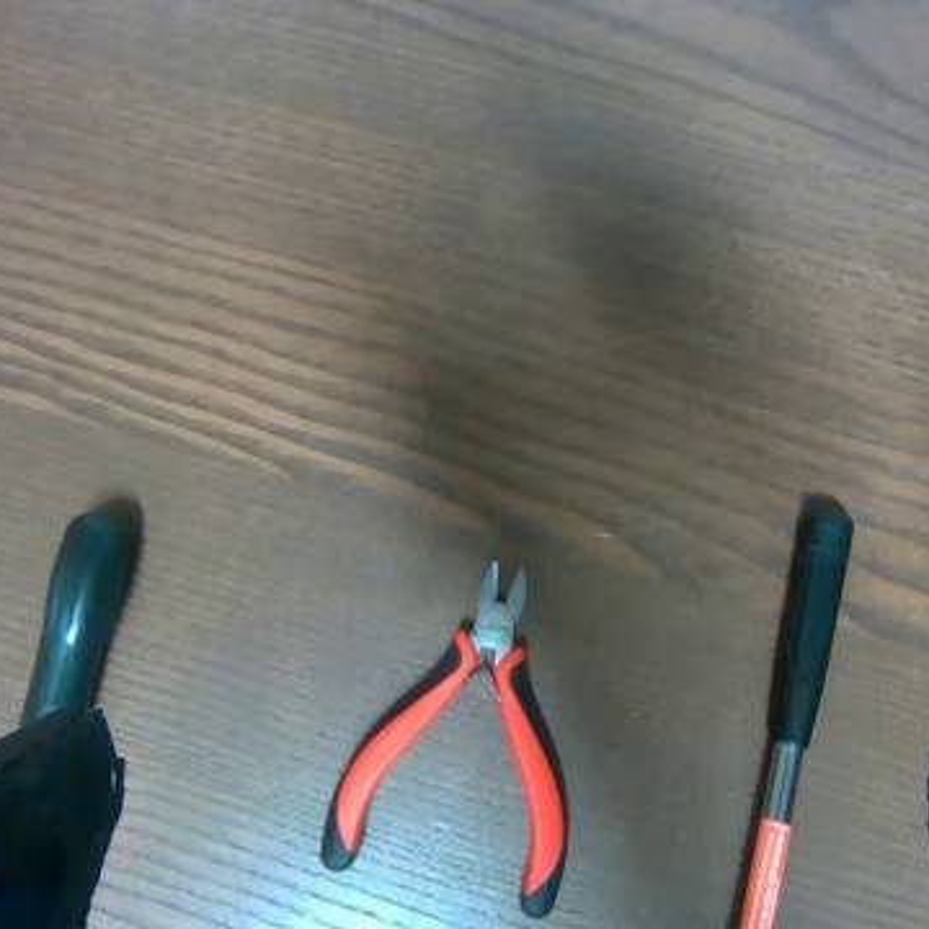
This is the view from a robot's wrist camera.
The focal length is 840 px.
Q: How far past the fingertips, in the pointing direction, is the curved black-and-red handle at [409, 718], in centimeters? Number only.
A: 13.5
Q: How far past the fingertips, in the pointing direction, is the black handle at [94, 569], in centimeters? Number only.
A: 15.4
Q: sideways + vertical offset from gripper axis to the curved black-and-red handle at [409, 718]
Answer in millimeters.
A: left by 38; down by 119
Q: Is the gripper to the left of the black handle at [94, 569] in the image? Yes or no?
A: no
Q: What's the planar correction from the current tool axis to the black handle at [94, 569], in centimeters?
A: left by 13.8; down by 7.5
